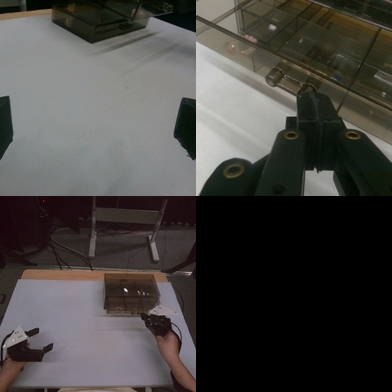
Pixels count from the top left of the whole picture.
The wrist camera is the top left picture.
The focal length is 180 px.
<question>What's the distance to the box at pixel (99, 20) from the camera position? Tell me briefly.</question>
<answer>The depth of the box at pixel (99, 20) is 0.341 meters.</answer>
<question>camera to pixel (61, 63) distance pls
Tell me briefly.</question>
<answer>From where the picture was taken, pixel (61, 63) is about 0.284 meters away.</answer>
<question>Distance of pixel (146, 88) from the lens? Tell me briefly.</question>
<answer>From the lens, pixel (146, 88) is about 0.279 meters away.</answer>
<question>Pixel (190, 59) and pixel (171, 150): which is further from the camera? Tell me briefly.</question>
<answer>Between pixel (171, 150) and pixel (190, 59), the one that lies farther from the camera is pixel (190, 59).</answer>
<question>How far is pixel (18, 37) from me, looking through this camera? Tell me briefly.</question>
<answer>Pixel (18, 37) lies at roughly 0.321 meters from the camera.</answer>
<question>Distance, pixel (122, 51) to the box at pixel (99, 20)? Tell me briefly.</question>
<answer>The distance of pixel (122, 51) from the box at pixel (99, 20) is about 0.076 meters.</answer>
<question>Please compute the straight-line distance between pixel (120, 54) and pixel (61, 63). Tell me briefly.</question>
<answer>As the crow flies, pixel (120, 54) to pixel (61, 63) is 0.126 meters.</answer>
